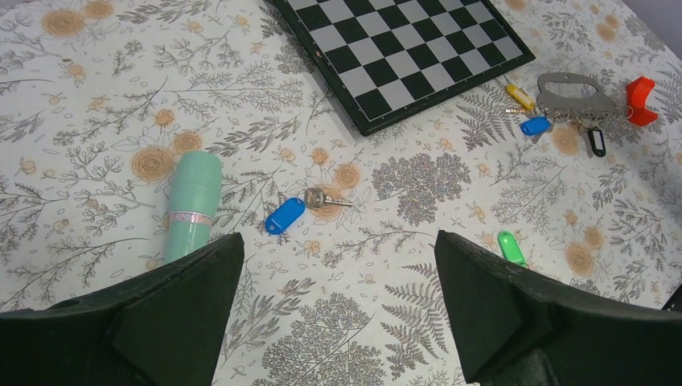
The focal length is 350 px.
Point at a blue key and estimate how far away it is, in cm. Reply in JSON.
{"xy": [289, 211], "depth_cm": 36.1}
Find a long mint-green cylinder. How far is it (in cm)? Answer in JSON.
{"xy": [197, 178], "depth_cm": 31.6}
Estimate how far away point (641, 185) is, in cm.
49.6
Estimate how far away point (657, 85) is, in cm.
58.6
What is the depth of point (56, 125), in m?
0.344
